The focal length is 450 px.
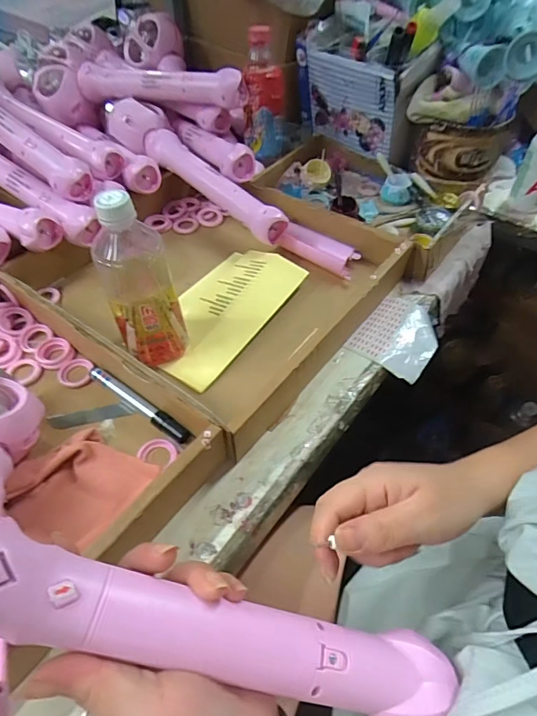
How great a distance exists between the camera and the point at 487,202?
0.717 metres

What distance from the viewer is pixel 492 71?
60.8 centimetres

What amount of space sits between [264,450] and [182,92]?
20.74 inches

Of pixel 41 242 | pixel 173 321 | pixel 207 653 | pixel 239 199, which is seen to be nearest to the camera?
pixel 207 653

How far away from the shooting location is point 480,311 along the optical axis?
0.934 m

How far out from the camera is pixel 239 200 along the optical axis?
1.951ft

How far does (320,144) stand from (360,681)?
2.456 feet

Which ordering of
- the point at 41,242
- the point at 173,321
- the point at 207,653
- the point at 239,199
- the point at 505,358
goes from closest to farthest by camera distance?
the point at 207,653 → the point at 173,321 → the point at 41,242 → the point at 239,199 → the point at 505,358

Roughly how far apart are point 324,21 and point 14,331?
0.630m

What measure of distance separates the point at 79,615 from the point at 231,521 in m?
0.202

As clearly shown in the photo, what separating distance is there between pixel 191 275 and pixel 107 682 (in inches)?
18.68

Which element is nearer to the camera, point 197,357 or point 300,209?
point 197,357

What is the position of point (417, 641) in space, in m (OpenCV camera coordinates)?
(0.085, 0.161, 0.254)

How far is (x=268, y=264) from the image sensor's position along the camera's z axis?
57.0 cm

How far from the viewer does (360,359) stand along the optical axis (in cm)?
50.6

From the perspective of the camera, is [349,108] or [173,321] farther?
[349,108]

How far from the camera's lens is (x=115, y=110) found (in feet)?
2.199

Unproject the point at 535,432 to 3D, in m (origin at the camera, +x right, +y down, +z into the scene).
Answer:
(0.213, 0.060, 0.357)

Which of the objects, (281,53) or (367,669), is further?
(281,53)

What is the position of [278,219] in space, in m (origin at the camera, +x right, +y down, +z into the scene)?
(0.013, -0.177, 0.570)

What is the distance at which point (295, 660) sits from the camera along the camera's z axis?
223 millimetres

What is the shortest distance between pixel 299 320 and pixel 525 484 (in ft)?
1.000

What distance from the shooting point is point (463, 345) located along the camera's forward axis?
953 millimetres
